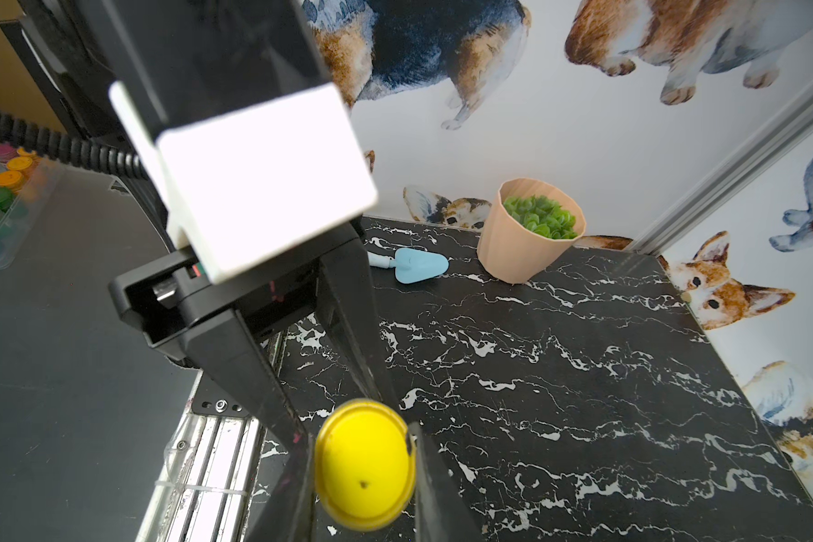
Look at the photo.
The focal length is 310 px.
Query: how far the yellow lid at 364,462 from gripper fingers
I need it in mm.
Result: 6 mm.
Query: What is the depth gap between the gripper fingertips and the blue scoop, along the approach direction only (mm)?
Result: 402 mm.
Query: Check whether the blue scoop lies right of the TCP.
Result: Yes.
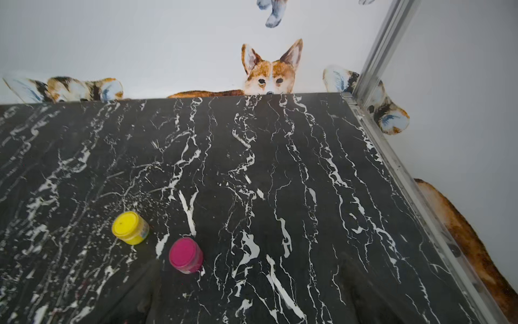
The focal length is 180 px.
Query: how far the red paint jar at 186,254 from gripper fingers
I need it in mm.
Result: 150 mm.
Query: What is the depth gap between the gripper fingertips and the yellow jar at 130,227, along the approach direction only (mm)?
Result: 113 mm.
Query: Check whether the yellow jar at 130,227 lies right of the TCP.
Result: No.
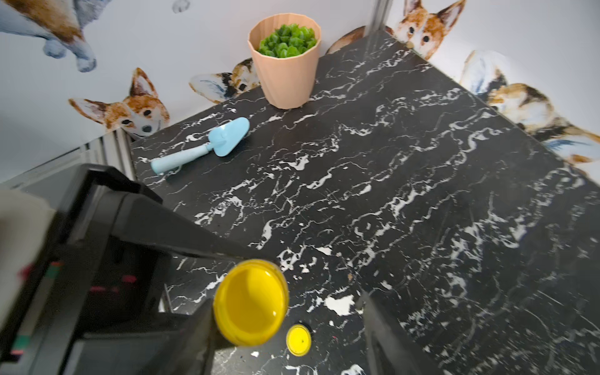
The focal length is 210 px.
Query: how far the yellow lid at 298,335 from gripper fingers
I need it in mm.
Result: 233 mm.
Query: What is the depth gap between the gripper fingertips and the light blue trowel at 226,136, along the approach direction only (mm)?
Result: 363 mm.
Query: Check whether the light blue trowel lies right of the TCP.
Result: No.
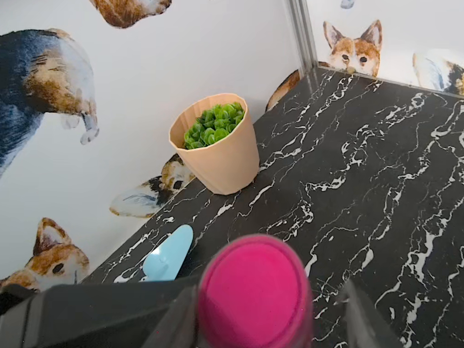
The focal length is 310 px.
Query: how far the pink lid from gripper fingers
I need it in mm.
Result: 15 mm.
